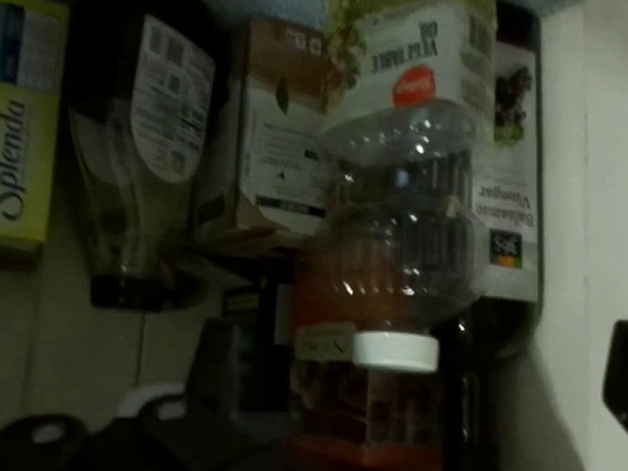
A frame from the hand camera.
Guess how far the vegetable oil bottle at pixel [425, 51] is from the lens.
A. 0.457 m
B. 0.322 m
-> B.
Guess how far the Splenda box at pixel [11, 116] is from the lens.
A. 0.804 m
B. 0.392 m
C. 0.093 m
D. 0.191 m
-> B.
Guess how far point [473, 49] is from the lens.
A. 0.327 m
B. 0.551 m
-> A.
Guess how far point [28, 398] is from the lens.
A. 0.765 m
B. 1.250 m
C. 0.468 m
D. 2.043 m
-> C.
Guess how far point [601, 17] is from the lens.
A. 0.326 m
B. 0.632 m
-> A.
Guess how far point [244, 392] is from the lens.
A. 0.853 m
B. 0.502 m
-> B.
